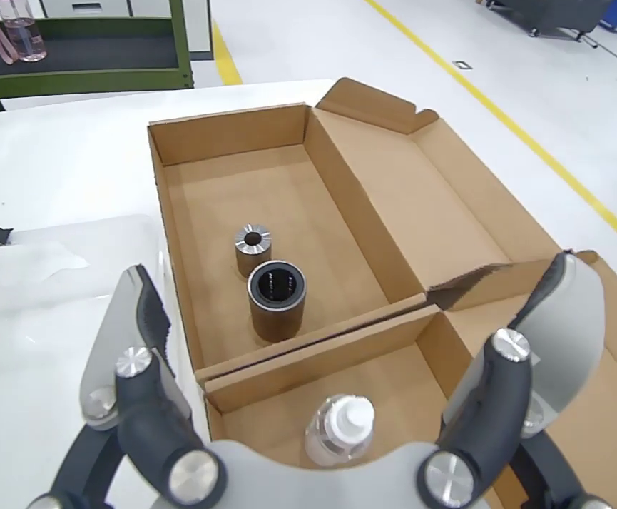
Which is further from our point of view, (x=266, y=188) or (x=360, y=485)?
(x=266, y=188)

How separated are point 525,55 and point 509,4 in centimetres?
65.6

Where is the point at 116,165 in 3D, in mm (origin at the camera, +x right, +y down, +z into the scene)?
(-257, -120, 469)

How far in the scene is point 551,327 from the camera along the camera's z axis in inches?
3.14

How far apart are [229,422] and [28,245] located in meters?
0.223

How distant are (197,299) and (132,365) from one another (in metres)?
0.287

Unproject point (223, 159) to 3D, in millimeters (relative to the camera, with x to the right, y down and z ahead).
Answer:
(-120, -134, 483)

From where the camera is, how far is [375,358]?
339 millimetres

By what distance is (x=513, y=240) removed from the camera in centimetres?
43.4

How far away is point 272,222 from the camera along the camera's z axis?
42.7 centimetres

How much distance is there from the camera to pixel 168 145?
445 millimetres

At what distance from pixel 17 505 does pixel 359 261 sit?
0.366 metres

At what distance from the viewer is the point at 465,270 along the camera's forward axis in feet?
1.169

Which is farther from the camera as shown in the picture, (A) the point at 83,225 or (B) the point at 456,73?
(B) the point at 456,73

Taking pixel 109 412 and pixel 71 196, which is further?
pixel 71 196

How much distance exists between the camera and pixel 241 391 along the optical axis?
0.280m

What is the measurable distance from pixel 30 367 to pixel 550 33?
3662mm

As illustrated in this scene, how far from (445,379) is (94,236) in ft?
1.117

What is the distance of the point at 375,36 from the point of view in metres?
2.054

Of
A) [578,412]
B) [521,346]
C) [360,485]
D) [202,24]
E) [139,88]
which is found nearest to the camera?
[360,485]

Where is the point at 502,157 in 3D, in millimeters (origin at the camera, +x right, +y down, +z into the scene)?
(885, -449, 1467)

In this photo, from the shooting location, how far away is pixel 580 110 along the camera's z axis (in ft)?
5.919

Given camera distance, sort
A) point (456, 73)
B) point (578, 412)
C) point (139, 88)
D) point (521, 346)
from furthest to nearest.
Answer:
point (456, 73), point (139, 88), point (578, 412), point (521, 346)
